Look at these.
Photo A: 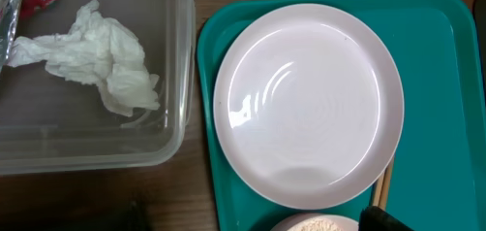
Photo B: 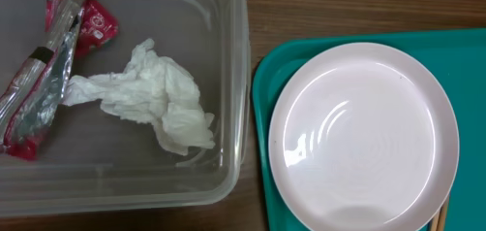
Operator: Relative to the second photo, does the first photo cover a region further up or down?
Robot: down
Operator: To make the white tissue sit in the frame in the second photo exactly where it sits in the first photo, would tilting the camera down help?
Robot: yes
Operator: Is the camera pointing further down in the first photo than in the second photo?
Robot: yes
